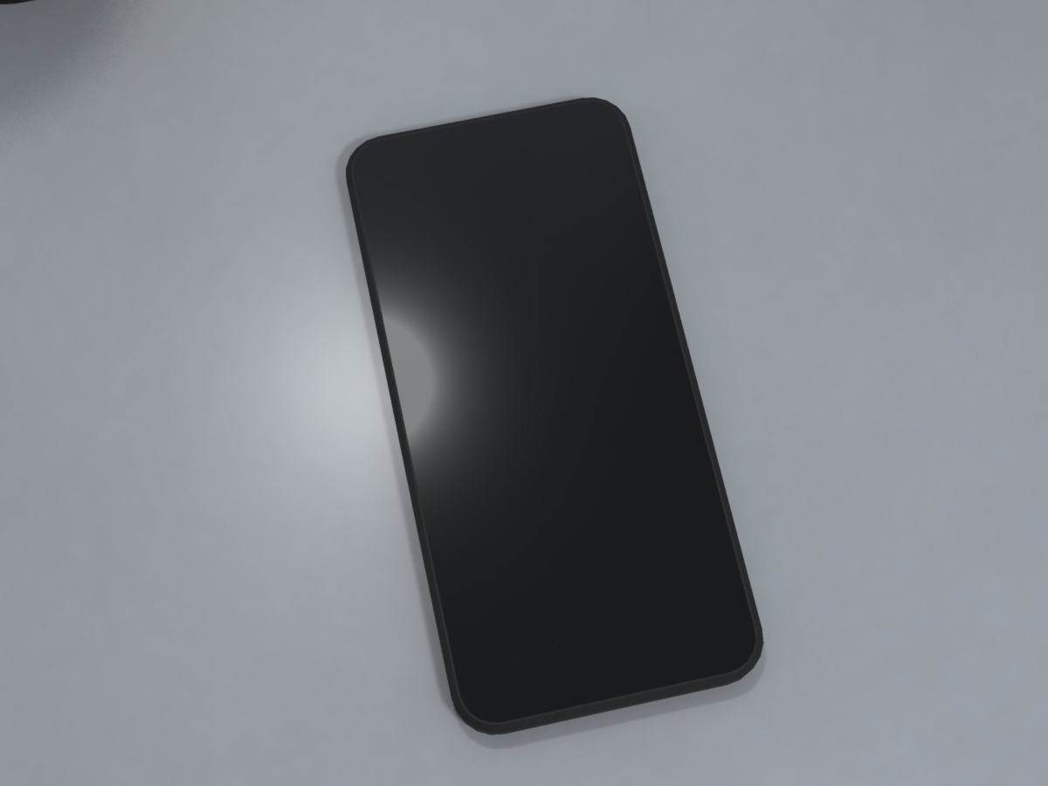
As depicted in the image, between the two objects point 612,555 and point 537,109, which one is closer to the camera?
point 612,555

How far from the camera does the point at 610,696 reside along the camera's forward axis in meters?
0.355

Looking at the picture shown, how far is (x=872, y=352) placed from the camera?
1.275ft

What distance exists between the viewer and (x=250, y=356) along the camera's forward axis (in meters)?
0.386

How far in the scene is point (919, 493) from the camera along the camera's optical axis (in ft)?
1.242

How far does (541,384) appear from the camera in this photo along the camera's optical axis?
1.234 feet

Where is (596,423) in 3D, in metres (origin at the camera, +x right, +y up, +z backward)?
(0.017, -0.007, -0.374)

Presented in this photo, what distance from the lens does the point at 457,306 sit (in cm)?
38.2

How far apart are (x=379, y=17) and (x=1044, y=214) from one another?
173mm

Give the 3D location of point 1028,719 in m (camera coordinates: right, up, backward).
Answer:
(0.113, -0.073, -0.363)

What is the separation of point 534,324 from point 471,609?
0.225ft

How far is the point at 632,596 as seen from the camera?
36.2 centimetres

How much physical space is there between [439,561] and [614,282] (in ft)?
0.256

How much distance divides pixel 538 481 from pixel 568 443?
0.45 inches

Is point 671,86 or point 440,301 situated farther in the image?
point 671,86

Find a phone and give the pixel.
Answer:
(549,418)

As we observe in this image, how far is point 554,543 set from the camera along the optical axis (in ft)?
1.198

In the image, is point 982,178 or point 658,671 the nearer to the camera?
point 658,671
